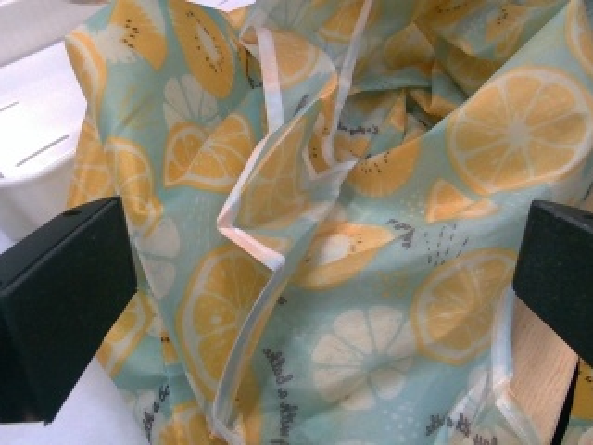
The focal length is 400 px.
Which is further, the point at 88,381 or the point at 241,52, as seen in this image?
the point at 241,52

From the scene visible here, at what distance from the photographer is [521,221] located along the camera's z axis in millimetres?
141

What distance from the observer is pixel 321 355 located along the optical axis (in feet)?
0.460

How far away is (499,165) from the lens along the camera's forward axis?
0.151m

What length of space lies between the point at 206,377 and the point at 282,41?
16.6 cm

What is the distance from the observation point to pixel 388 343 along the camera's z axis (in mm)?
143

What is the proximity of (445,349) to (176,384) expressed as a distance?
94 millimetres

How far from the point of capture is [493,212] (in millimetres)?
142

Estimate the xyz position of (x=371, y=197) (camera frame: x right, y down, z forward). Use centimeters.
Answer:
(3.4, -1.1, 18.0)

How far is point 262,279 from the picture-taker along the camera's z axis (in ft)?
0.485

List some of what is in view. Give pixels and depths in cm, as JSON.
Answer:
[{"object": "bag", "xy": [349, 230], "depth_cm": 16.9}]

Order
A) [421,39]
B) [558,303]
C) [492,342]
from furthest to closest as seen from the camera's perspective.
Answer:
[421,39]
[492,342]
[558,303]

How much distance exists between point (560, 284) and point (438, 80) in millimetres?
191

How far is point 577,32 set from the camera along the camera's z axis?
147 millimetres

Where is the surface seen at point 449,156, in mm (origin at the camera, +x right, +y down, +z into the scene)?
(61, -26, 160)

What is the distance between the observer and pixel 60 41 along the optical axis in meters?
0.337

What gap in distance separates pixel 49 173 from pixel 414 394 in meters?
0.179

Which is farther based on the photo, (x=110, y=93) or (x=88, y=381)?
(x=88, y=381)
